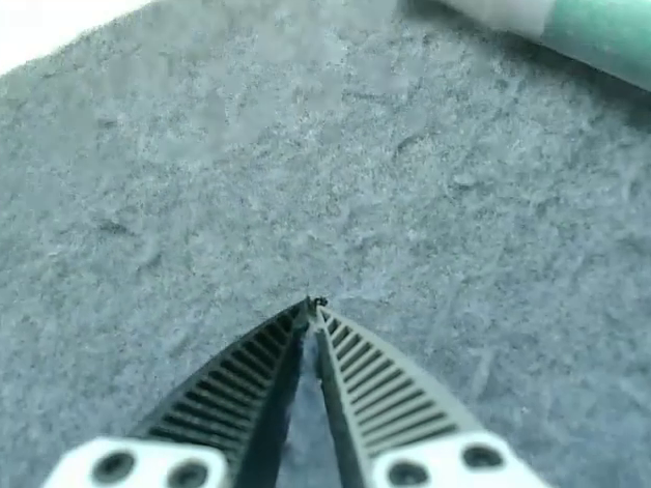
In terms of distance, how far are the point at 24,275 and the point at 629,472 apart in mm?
226

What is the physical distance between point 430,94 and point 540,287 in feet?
0.25

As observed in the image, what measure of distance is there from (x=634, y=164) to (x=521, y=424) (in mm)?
86

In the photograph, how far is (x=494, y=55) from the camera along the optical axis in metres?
0.17

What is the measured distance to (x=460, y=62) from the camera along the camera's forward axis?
169 millimetres

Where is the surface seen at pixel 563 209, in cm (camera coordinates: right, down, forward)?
(7.4, -1.1, 14.6)

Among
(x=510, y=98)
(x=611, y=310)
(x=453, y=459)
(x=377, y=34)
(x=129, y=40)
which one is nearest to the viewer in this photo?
(x=453, y=459)

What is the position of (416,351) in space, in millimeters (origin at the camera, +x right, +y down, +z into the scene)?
(28, 34, 147)

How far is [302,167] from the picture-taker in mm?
176

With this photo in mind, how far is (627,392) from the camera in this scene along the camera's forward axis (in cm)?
12.9

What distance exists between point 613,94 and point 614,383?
0.09 m

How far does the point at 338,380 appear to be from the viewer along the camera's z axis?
102 mm

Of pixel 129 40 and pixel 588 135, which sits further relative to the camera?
pixel 129 40

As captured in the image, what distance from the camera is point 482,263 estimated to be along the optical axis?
0.15 meters

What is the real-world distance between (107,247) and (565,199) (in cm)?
17.0

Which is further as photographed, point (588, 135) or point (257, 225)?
point (257, 225)

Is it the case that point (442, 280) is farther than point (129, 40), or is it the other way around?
point (129, 40)

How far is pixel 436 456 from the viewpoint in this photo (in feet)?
0.24

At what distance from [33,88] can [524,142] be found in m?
0.22

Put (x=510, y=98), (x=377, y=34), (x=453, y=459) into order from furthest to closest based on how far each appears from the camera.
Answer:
(x=377, y=34), (x=510, y=98), (x=453, y=459)

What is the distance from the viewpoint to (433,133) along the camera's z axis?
165 mm

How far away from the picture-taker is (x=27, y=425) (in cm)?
17.7

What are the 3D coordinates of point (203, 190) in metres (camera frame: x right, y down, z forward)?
(-0.048, -0.021, 0.185)
